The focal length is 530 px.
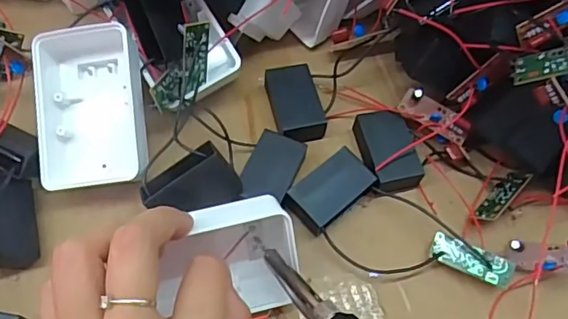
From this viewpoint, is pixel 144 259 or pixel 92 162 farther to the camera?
pixel 92 162

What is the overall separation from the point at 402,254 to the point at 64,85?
8.84 inches

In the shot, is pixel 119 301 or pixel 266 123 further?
pixel 266 123

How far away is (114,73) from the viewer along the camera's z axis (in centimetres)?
32.5

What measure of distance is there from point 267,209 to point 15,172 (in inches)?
5.58

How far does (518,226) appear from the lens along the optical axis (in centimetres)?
31.8

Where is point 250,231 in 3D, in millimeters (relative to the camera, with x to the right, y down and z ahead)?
(-18, 39, 285)

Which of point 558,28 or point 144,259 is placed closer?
point 144,259

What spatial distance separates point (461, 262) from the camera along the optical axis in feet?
0.972

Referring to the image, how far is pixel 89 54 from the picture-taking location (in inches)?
12.87

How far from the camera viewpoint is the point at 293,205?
302 millimetres

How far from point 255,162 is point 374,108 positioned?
91 mm

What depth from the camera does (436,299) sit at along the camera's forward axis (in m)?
0.297

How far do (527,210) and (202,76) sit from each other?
0.214 m

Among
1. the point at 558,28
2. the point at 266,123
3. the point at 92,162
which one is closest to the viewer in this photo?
the point at 558,28

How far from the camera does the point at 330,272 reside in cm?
29.9

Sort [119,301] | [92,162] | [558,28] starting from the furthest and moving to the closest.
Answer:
[92,162] > [558,28] > [119,301]

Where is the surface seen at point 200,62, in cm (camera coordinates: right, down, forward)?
(-5.1, -5.9, 32.1)

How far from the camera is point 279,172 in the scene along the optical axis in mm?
309

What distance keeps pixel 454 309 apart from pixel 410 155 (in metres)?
0.091

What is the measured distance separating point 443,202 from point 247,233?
0.412ft

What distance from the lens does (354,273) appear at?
0.986ft

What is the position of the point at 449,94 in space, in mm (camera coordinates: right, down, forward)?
(102, -40, 326)
